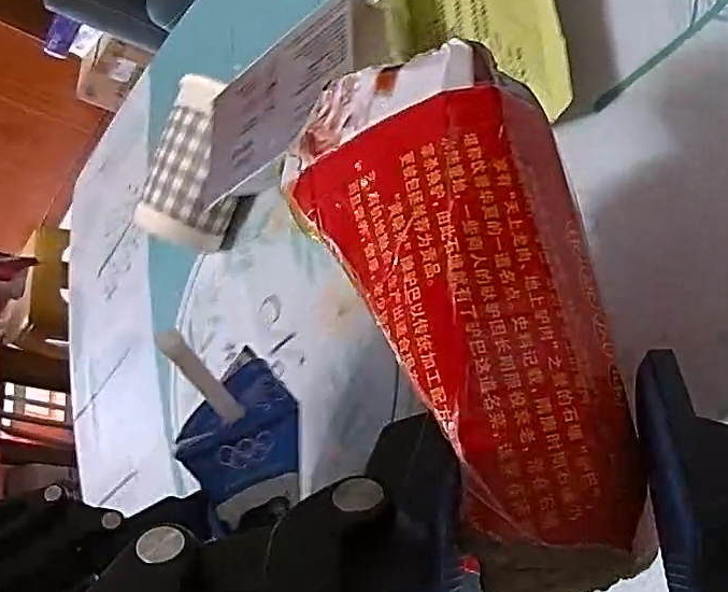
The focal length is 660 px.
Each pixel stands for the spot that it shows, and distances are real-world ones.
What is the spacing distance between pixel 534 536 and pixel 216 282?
0.317m

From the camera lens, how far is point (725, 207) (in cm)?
17.5

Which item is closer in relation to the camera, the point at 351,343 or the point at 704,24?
the point at 704,24

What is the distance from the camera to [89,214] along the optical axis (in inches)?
23.99

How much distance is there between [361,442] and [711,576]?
217 millimetres

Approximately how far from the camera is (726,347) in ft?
0.556

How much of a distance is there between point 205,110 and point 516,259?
0.982 feet

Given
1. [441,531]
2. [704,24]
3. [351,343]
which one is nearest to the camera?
[441,531]

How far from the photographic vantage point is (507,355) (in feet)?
0.329

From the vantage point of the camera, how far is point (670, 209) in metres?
0.188

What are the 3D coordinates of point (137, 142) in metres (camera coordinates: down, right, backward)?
(-0.124, -0.206, -0.553)

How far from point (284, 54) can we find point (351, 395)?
0.154 m

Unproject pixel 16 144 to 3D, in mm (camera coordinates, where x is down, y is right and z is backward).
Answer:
(-667, -1836, -3027)

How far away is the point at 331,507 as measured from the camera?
3.40 inches

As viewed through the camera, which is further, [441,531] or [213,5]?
[213,5]

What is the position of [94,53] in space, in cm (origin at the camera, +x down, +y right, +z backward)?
(-87.0, -110.8, -233.2)

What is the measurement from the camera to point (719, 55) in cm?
18.1

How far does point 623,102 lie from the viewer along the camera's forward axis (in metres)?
0.206

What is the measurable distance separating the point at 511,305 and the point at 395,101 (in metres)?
0.042

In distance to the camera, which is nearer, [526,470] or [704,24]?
[526,470]

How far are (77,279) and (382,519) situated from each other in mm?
585

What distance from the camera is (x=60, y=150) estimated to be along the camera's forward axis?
310.3 centimetres

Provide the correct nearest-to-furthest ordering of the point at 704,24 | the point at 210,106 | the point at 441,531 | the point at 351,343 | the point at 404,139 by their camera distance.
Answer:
the point at 441,531 → the point at 404,139 → the point at 704,24 → the point at 351,343 → the point at 210,106
